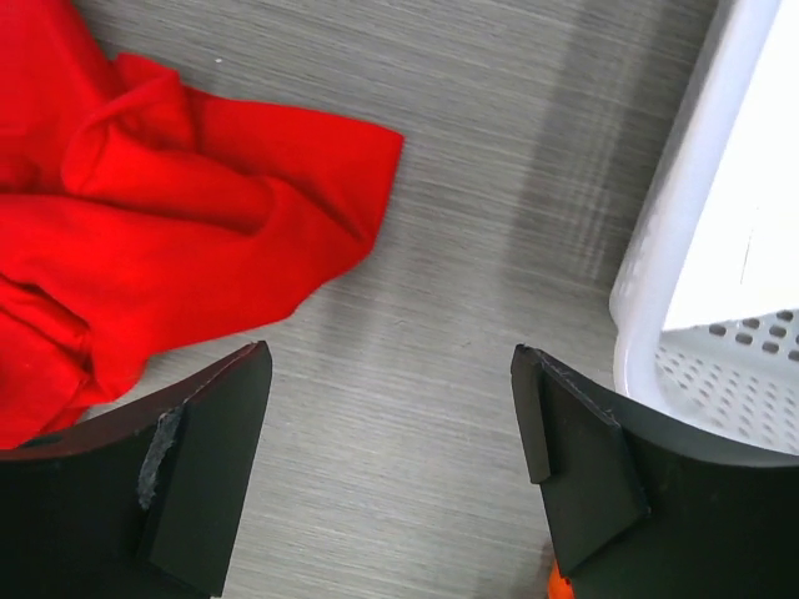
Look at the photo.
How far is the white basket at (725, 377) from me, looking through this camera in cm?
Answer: 24 cm
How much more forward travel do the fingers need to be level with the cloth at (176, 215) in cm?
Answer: 9 cm
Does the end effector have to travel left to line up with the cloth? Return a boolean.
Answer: true
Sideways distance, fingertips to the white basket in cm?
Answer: 16 cm right
